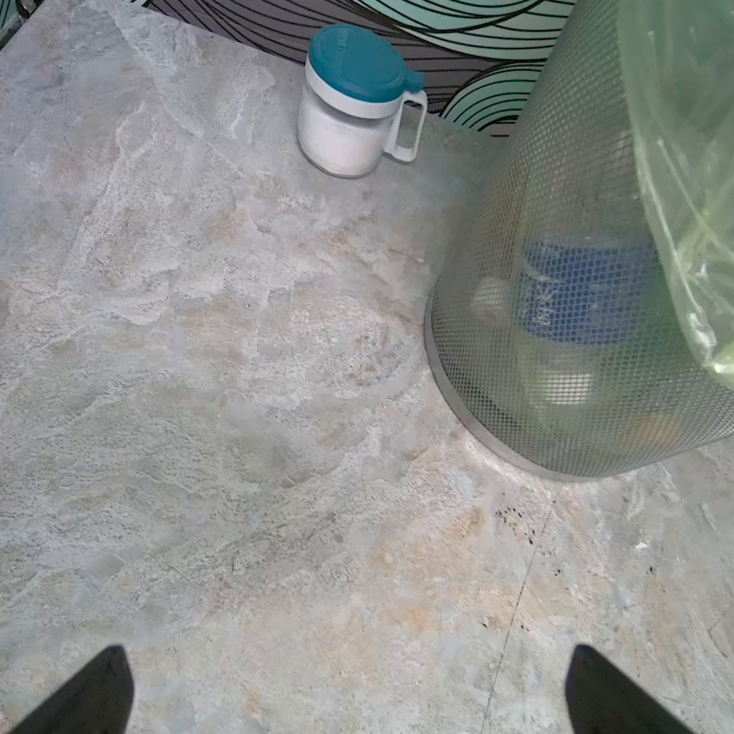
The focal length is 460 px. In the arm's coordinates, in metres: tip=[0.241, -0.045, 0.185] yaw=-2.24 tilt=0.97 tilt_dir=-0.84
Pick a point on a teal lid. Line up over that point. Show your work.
Teal lid: at (356, 60)
Spot straight below the gripper: (263, 662)
Gap right in the image ≈ 0.037 m
Gap up in the image ≈ 0.404 m
Image right, in the arm's axes = (cos(yaw), sin(yaw)) = (cos(-2.24), sin(-2.24)) = (-0.620, -0.784)
Image up, in the arm's axes = (-sin(yaw), cos(yaw)) = (0.784, -0.620)
Move = gap right × image right + gap up × image up = 0.037 × (-0.620, -0.784) + 0.404 × (0.784, -0.620) = (0.294, -0.279) m
Target = tip + move = (0.241, -0.045) + (0.294, -0.279) = (0.535, -0.324) m
Distance to move = √(0.294² + (-0.279)²) = 0.405 m
Lined up before the move (within 0.02 m)? 0.405 ≥ 0.02, so no
